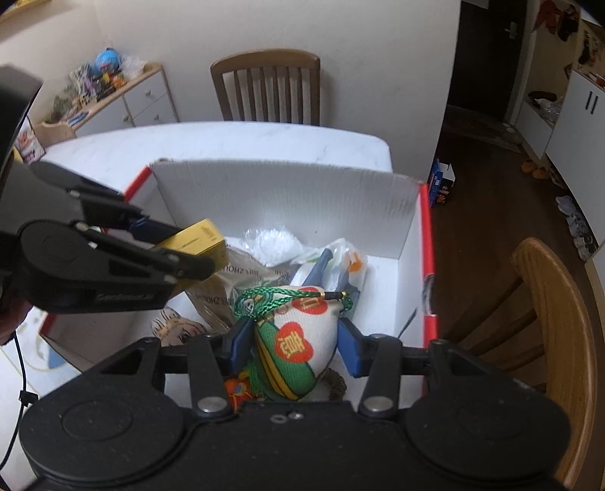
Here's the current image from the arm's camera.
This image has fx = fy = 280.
sensor-to-spot at pixel (269,109) distance: 1119 mm.
real distance the spot at pixel (504,106) to the spot at pixel (269,109): 2483 mm.
the spot at pixel (106,86) range from camera: 871 mm.
the spot at pixel (177,306) depth (from camera): 284 mm.
the spot at pixel (118,201) distance from viewpoint: 169 mm.
lens-to-spot at pixel (432,59) distance: 806 mm.
